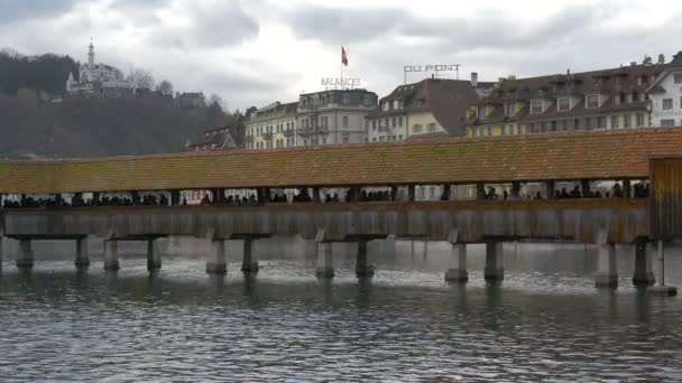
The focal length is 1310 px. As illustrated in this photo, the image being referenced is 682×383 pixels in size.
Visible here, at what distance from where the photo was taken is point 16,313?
46906mm

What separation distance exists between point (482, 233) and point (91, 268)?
25.9 m

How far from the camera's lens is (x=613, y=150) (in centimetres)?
5344

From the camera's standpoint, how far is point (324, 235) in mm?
60812

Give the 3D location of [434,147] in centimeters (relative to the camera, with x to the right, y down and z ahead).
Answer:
(421, -199, 5872)

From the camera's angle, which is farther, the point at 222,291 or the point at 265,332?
the point at 222,291

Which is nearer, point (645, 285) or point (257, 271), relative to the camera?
point (645, 285)

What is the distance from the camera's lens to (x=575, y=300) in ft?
162

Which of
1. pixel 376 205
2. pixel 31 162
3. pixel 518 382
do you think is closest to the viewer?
pixel 518 382

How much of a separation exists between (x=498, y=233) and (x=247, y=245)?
54.8 feet

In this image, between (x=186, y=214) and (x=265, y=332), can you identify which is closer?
(x=265, y=332)

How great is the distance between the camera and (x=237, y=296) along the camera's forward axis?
53094 mm

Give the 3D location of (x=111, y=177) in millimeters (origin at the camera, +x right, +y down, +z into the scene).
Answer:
(-12168, -744, 69312)

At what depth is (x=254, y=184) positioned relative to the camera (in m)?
63.3

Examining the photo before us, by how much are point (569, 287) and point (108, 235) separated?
25298 mm

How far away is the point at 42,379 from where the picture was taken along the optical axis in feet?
103

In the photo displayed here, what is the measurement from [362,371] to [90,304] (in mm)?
20408

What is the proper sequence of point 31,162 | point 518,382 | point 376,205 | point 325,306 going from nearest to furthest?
point 518,382 < point 325,306 < point 376,205 < point 31,162

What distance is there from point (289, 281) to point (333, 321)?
1844cm

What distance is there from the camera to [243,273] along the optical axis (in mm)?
65938

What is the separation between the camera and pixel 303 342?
38062mm

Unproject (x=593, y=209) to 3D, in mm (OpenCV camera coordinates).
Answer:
(10254, 750, 52969)

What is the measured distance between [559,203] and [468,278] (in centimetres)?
766
